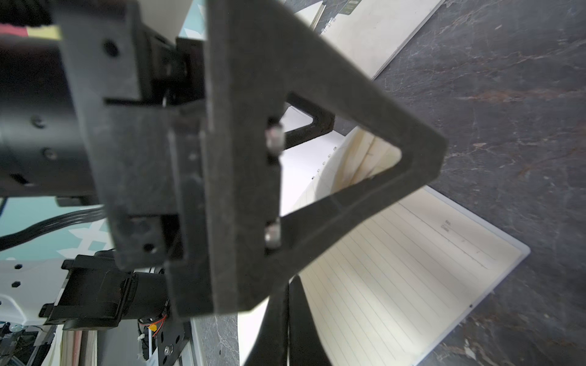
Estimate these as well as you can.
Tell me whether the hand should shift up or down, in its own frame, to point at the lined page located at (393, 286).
down
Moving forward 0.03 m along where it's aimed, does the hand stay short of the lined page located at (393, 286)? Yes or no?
yes
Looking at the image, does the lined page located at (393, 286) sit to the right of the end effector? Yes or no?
yes
